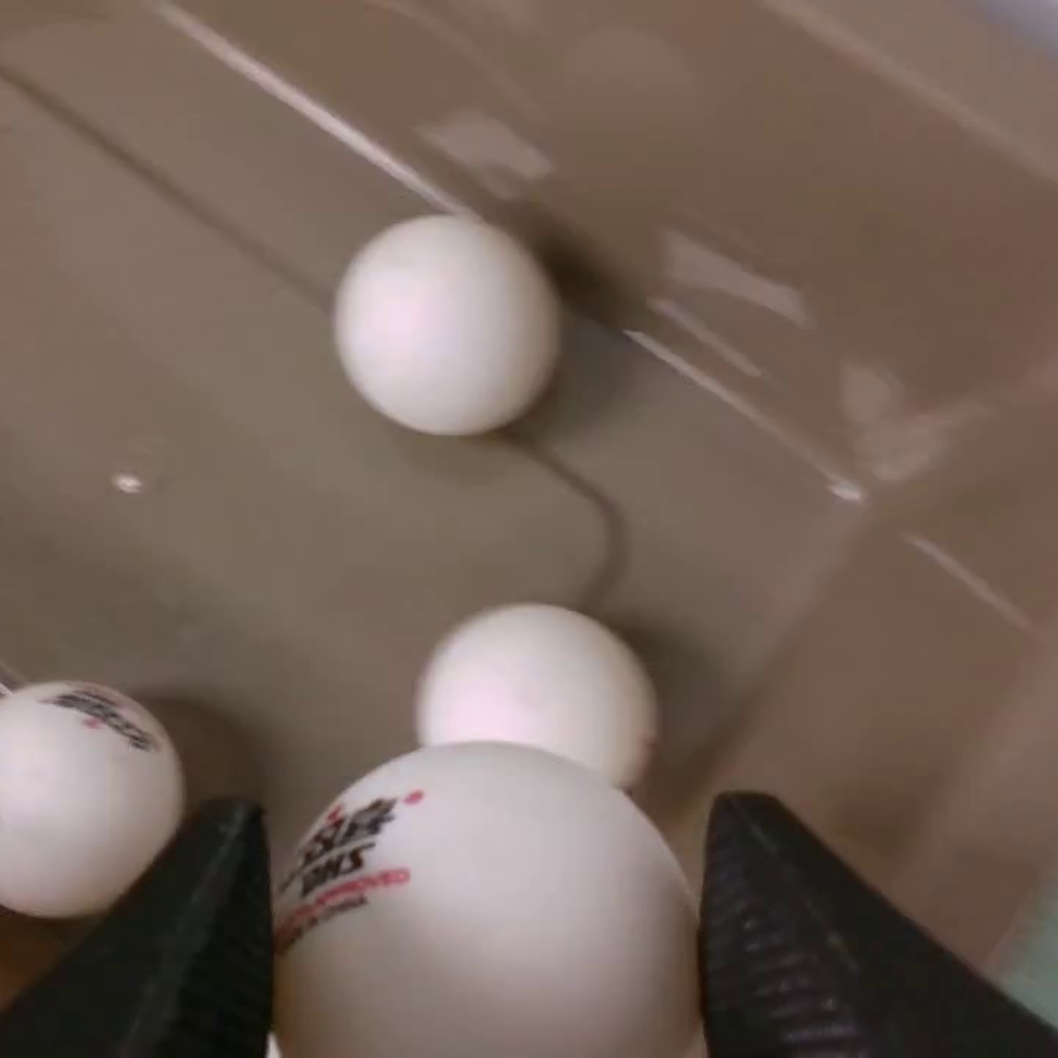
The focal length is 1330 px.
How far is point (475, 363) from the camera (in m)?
0.236
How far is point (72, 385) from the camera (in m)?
0.277
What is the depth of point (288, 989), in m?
0.114
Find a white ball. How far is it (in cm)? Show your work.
Pixel: (447, 313)
Edge pixels: (335, 325), (559, 325)
Size in the image = 559 - 335 = 224 px
Actual size ≈ 4.2 cm
Depth = focal length * actual size / size in the image = 1330 * 4.2 / 224 = 24.9 cm
